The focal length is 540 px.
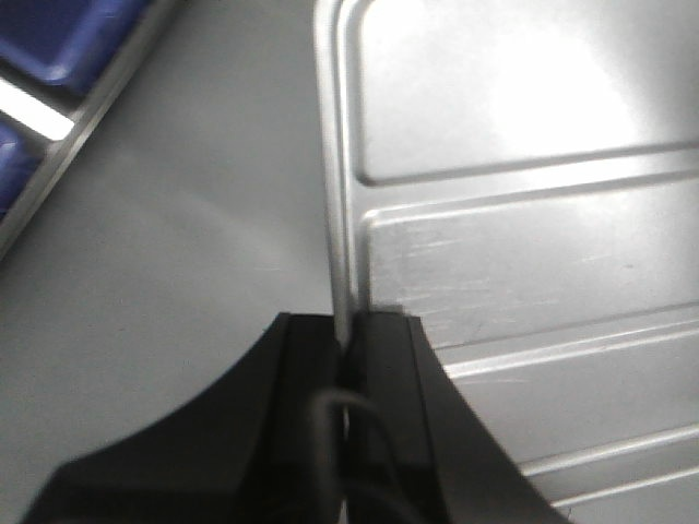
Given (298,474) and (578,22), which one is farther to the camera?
(578,22)

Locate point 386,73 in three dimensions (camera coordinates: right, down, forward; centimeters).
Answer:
(1.0, -3.5, 11.4)

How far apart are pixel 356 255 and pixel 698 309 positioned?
0.368 ft

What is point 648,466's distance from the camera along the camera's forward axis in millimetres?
176

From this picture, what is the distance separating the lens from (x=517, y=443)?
0.165 meters

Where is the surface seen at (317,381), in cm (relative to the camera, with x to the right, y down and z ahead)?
(-0.3, 2.5, 9.2)

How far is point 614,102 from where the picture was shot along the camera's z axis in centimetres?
12.7

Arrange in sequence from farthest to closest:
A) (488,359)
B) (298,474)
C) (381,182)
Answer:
1. (488,359)
2. (381,182)
3. (298,474)

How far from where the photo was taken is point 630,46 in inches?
4.83

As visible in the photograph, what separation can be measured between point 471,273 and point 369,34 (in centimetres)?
6.9

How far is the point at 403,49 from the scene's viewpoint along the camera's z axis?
11.3 cm

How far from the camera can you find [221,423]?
0.075 metres

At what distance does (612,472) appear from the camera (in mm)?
174

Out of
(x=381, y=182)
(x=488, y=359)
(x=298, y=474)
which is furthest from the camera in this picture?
(x=488, y=359)

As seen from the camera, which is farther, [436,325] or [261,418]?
[436,325]

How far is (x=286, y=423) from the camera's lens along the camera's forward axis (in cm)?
8.1

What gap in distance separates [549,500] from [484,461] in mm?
121

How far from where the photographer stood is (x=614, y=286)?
0.155m

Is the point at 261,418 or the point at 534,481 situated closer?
the point at 261,418

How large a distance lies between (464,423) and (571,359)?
0.098 meters

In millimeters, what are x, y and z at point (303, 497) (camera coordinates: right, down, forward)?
(-4, 34, 70)

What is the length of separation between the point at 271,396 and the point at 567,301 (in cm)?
10.5

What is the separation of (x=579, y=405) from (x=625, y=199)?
0.068 m
